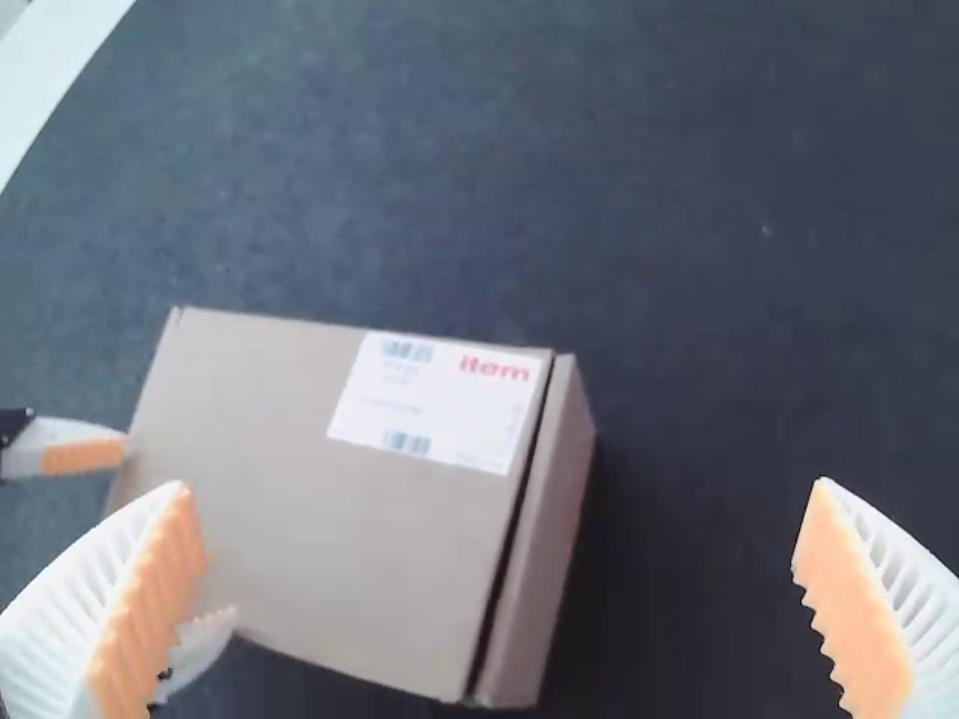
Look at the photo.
the white label width across = 4.4 cm
distance from the box at (x=360, y=508) to the white label at (x=435, y=397) = 4.7 cm
